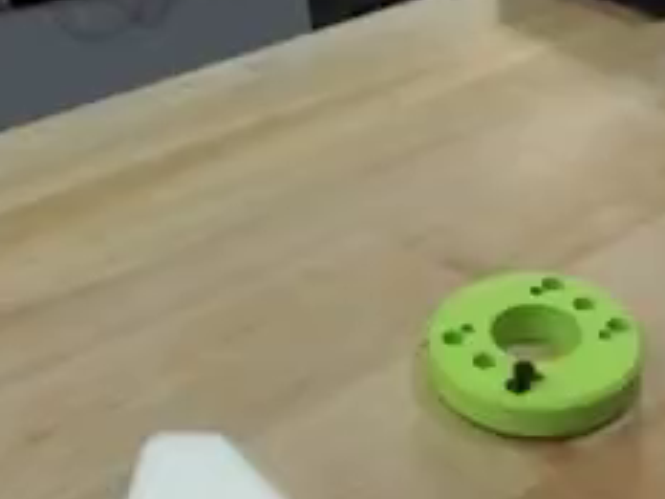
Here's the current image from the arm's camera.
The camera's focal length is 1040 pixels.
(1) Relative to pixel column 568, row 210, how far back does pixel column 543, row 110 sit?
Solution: 9.3 cm behind.
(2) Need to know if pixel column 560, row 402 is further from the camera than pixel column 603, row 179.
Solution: No
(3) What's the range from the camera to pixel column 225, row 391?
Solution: Approximately 43.8 cm.
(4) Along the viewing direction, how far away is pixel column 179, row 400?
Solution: About 43.4 cm.
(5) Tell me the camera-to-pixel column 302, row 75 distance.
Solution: 68.5 cm, roughly.
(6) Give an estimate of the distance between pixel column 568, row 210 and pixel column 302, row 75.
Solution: approx 22.4 cm
